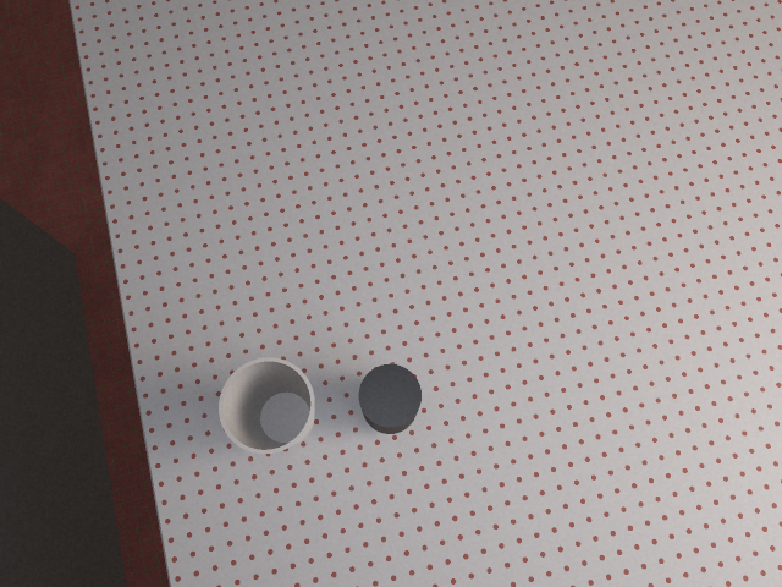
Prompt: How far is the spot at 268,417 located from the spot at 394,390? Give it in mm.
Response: 130 millimetres.

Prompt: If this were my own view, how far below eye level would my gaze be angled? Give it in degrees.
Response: 74 degrees.

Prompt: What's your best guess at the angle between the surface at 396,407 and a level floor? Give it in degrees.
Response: 0 degrees.

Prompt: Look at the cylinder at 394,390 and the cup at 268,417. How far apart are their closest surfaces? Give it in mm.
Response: 35 millimetres.

